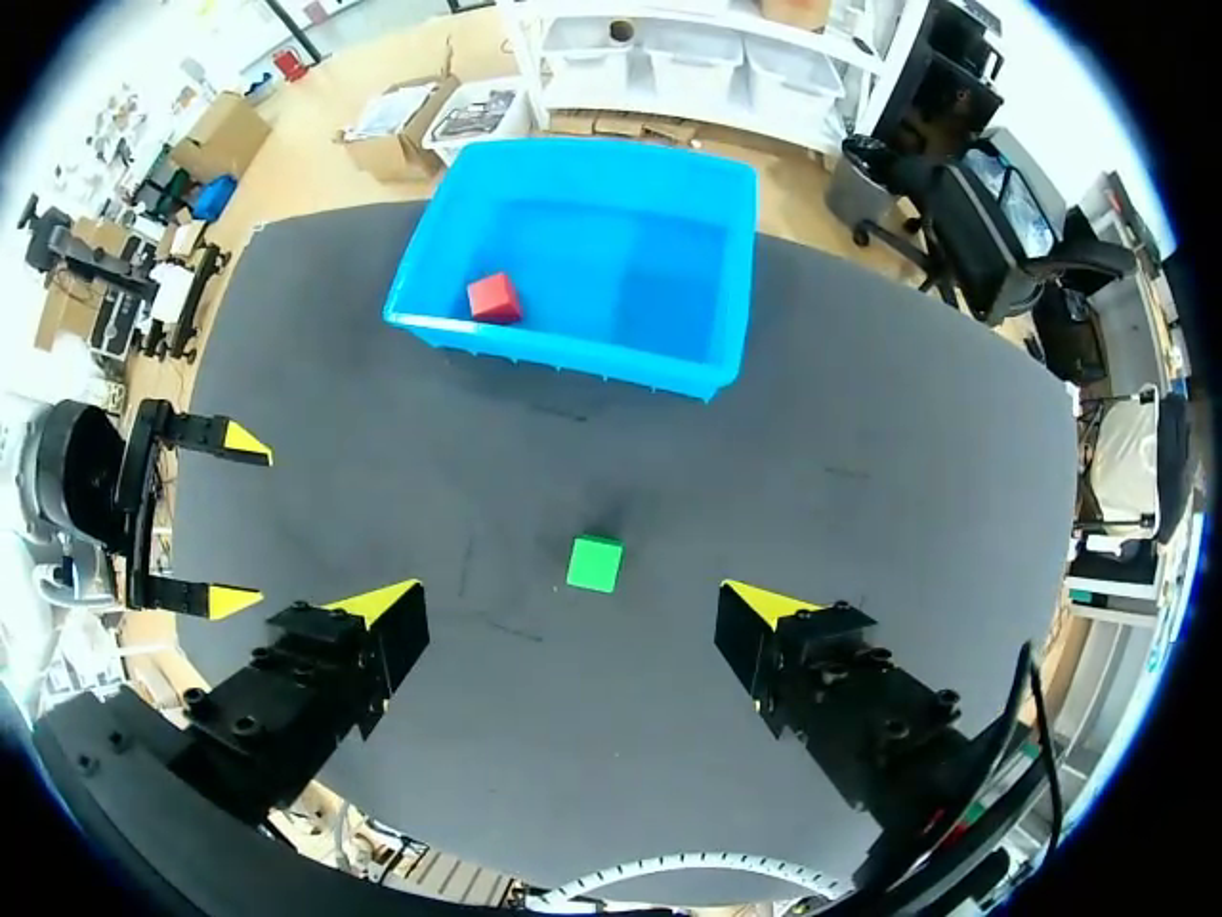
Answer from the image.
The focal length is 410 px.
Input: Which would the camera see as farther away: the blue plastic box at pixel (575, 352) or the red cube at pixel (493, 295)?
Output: The red cube.
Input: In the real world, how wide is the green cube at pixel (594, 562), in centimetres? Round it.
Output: Around 3cm.
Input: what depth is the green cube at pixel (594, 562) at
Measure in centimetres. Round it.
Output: Around 24cm.
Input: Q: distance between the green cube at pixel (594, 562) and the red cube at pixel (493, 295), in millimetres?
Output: Around 192mm.
